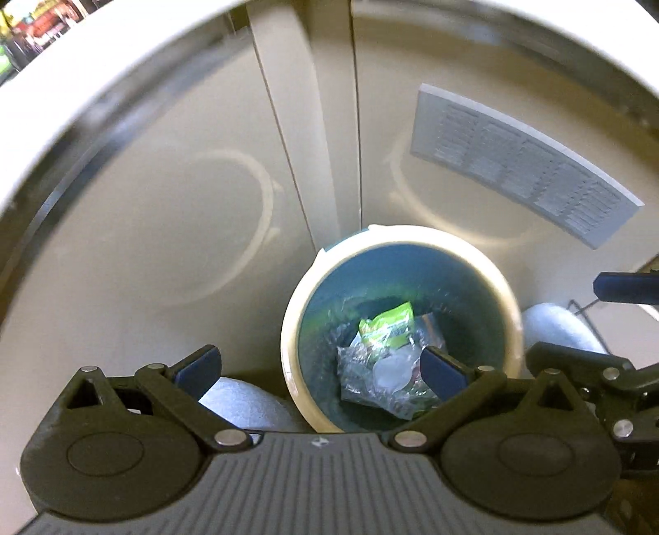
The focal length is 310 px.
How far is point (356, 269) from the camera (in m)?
0.425
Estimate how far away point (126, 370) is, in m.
0.208
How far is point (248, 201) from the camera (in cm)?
27.7
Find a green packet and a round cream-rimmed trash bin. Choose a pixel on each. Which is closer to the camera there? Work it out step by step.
Green packet: pixel (390, 329), depth ≈ 53.7 cm
Round cream-rimmed trash bin: pixel (381, 268), depth ≈ 44.2 cm
Compare the depths: 44.2 < 53.7
Closer: round cream-rimmed trash bin
